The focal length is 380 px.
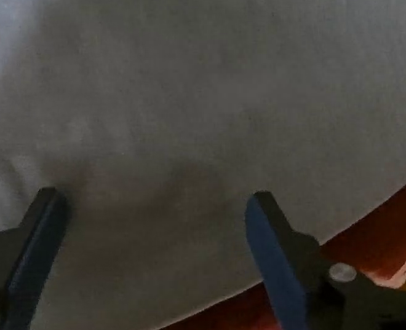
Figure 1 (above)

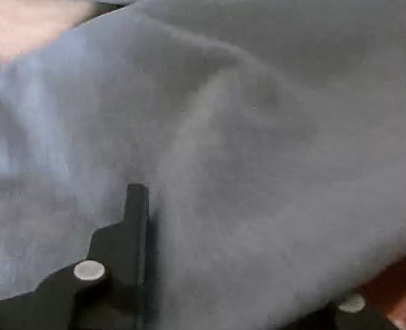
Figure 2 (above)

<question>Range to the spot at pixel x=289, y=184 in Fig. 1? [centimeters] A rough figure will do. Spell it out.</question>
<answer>fourteen centimetres</answer>
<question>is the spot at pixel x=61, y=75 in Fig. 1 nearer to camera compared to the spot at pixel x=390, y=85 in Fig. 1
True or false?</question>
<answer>true</answer>
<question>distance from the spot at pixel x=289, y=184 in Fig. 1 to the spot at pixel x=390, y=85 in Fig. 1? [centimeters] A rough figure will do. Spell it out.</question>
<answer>seven centimetres</answer>
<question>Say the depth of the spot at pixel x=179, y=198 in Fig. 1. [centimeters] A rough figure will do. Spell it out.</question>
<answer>thirteen centimetres</answer>
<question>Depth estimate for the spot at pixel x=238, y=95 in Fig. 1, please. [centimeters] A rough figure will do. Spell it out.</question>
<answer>fourteen centimetres</answer>
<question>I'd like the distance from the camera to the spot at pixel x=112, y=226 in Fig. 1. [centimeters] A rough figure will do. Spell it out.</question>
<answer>twelve centimetres</answer>
